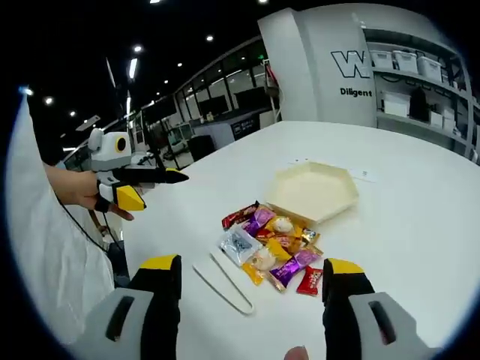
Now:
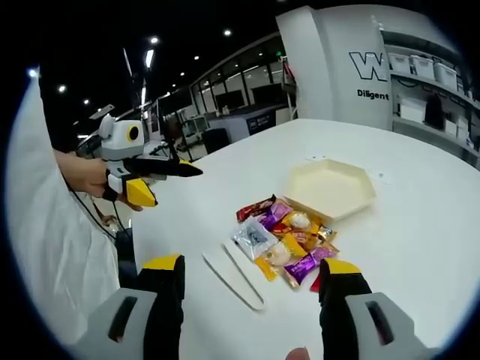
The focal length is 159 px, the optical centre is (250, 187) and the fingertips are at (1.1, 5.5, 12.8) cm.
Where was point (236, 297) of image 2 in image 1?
[225, 302]
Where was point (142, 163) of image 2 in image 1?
[131, 173]
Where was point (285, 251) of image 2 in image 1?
[269, 256]
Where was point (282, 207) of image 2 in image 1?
[265, 213]
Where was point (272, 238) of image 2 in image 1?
[257, 244]
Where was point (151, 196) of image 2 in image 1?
[140, 200]
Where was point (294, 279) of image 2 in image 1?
[280, 282]
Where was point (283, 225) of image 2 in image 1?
[267, 230]
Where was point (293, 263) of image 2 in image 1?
[278, 267]
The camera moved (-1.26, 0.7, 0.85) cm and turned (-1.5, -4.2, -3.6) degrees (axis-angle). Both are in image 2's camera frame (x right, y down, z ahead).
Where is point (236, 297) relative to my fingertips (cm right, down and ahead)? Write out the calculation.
Same point in image 1: (225, 302)
Lens distortion: too large to triangulate
Depth by eye ≈ 18.9 cm
Right of the camera ≈ -2.0 cm
Down from the camera ≈ 15.9 cm
From the fingertips = (right, down, depth) - fingertips = (-2.0, 15.9, 18.9) - (1.1, 5.5, 12.8) = (-3.1, 10.4, 6.1) cm
Between the fingers? no
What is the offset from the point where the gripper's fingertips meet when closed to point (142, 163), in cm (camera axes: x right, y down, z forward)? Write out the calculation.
Same point in image 1: (131, 173)
Lens distortion: too large to triangulate
Depth by eye ≈ 23.0 cm
Right of the camera ≈ -18.8 cm
Down from the camera ≈ -4.1 cm
From the fingertips = (right, down, depth) - fingertips = (-18.8, -4.1, 23.0) - (1.1, 5.5, 12.8) = (-19.9, -9.6, 10.2) cm
Between the fingers? no
